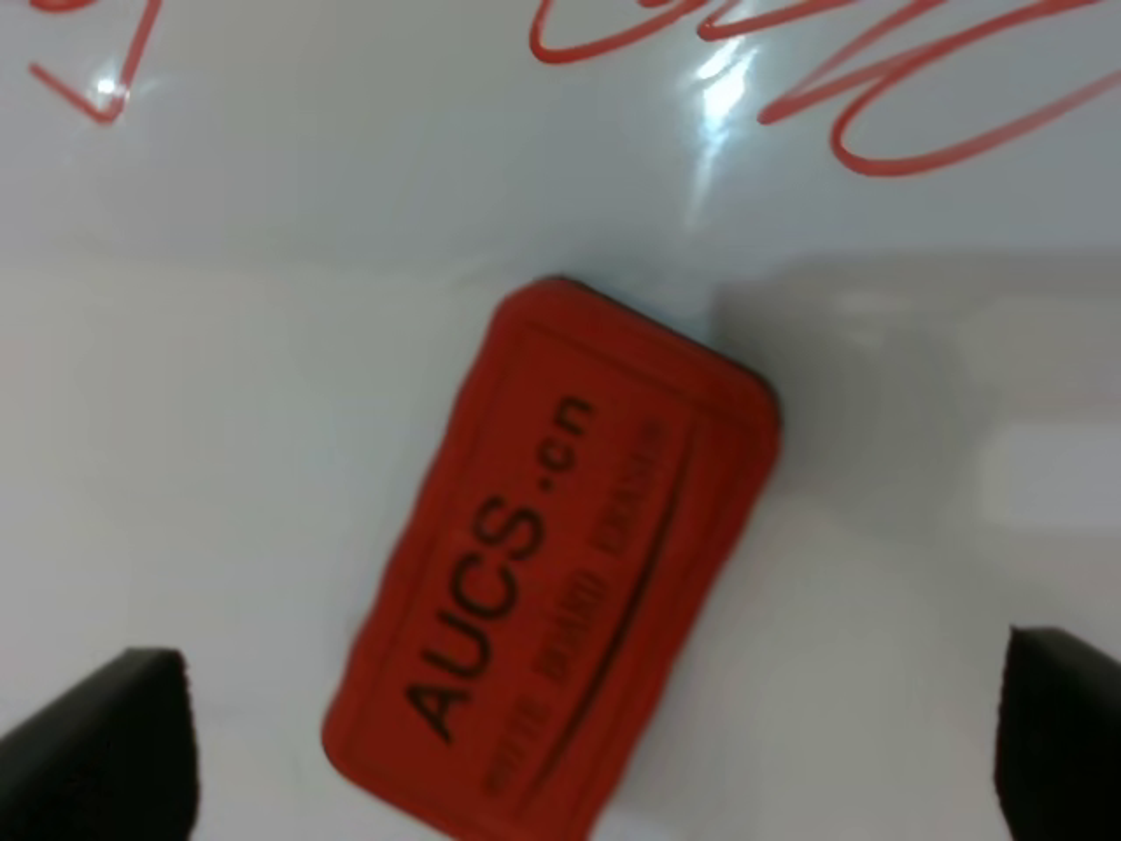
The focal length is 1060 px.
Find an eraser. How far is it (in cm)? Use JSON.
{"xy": [605, 459], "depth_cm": 20.5}
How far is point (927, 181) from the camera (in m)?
0.207
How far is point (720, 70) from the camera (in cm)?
20.7
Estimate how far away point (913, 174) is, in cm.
20.7
